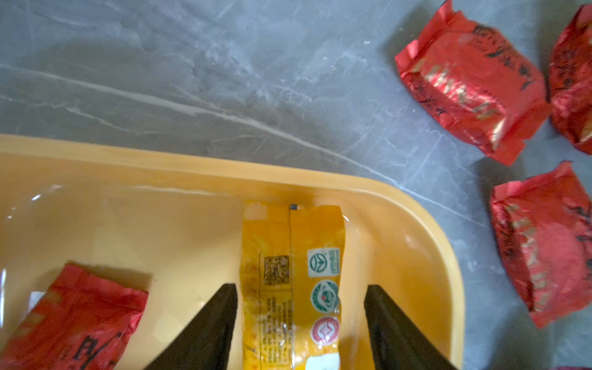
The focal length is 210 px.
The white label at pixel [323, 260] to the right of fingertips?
yes

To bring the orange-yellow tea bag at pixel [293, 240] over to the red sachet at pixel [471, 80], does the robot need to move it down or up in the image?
up

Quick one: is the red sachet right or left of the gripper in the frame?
right

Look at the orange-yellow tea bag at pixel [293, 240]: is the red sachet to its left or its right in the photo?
right

